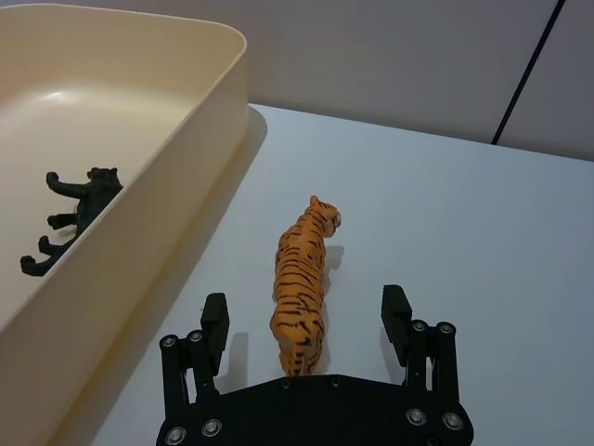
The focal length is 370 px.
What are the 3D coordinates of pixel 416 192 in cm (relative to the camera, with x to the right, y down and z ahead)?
(9.4, -2.4, 28.4)

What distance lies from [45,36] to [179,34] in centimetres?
13.5

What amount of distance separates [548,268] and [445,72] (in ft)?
0.557

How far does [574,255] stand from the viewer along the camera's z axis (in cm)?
24.6

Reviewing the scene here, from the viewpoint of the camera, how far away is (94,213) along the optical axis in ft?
0.738

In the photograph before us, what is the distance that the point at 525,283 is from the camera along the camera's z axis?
23.0 centimetres

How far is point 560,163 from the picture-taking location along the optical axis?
0.301m

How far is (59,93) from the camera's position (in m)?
0.359

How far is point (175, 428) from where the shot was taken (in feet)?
0.334

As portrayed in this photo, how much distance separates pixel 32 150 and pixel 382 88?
0.307 metres

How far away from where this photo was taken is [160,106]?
347mm

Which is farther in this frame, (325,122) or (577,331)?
(325,122)

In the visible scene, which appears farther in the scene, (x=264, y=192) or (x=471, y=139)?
(x=471, y=139)

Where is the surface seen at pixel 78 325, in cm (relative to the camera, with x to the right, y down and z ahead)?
(-9.3, 4.4, 15.5)

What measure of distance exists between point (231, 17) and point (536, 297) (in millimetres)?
314

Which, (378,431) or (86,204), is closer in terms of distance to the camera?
(378,431)

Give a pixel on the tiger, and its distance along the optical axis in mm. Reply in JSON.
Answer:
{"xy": [300, 283], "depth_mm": 166}

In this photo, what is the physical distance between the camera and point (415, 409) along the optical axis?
104 mm
